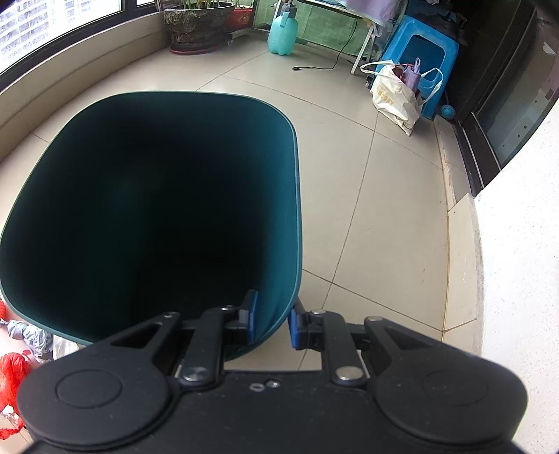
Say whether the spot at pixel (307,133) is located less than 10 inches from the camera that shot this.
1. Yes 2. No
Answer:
2
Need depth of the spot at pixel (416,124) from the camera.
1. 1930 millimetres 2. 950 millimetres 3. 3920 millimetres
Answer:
2
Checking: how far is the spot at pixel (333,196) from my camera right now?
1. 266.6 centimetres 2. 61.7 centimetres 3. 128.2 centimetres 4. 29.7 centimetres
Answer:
2
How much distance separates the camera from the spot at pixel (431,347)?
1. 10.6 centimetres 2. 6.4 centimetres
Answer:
2
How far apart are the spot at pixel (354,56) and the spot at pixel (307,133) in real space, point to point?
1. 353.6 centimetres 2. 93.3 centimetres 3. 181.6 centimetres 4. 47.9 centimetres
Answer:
2
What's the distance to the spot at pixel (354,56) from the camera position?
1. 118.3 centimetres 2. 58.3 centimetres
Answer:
1
